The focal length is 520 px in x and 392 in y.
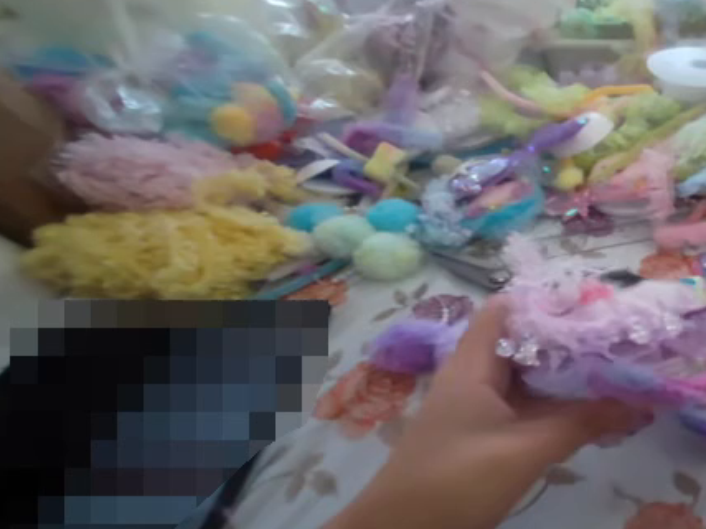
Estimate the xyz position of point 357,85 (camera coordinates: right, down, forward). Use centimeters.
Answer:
(0.5, -20.6, 51.2)

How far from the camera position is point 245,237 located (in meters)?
0.380

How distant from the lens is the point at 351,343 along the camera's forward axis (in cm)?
33.5

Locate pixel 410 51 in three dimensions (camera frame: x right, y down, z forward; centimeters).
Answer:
(4.6, -25.3, 50.4)

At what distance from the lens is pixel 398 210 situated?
0.375 m

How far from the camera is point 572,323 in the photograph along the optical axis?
0.523 feet

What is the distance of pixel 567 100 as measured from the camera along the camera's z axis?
0.390 m

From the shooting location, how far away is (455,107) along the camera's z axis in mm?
460

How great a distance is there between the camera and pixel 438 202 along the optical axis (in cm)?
36.1

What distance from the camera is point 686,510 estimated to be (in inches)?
7.42

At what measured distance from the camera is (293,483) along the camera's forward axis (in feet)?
0.911

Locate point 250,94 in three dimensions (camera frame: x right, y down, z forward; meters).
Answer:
(-0.059, -0.148, 0.421)
